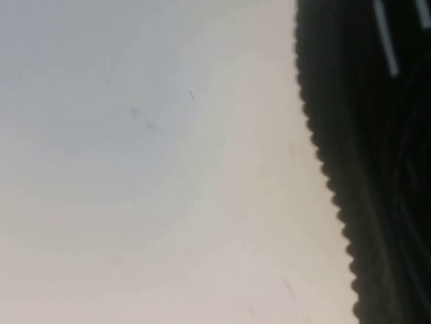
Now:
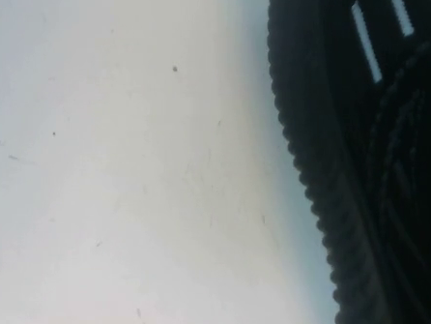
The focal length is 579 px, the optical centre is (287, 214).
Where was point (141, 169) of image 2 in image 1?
[286, 126]
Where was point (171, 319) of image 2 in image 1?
[325, 296]
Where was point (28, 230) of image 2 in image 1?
[171, 207]
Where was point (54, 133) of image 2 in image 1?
[189, 94]
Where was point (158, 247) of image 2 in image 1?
[308, 215]
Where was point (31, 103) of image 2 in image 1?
[162, 61]
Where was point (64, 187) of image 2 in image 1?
[204, 155]
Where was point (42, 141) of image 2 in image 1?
[177, 104]
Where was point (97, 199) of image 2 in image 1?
[239, 166]
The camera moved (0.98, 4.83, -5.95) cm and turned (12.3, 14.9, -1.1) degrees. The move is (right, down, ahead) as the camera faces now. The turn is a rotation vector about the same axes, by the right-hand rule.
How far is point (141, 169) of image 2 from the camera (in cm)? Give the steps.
In image 1: (286, 126)
Lens distortion: small
With the camera's turn undone = (286, 126) rotated by (-12.3, -14.9, 1.1) degrees = (133, 249)
Parallax in y = 249 - 169 = 80 px
Pixels from centre = 249 - 214 = 35 px
Depth = (focal length * move down - pixels from centre * move ahead) / parallax = (579 * 4.83 - 35 * (-5.95)) / 80 = (2796.57 - (-208.25)) / 80 = 3004.82 / 80 = 37.6 cm
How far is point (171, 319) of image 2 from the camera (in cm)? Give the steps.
In image 1: (325, 296)
Lens distortion: small
With the camera's turn undone = (325, 296) rotated by (-12.3, -14.9, 1.1) degrees = (167, 432)
Parallax in y = 432 - 319 = 113 px
Pixels from centre = 432 - 214 = 218 px
Depth = (focal length * move down - pixels from centre * move ahead) / parallax = (579 * 4.83 - 218 * (-5.95)) / 113 = (2796.57 - (-1297.1)) / 113 = 4093.67 / 113 = 36.2 cm
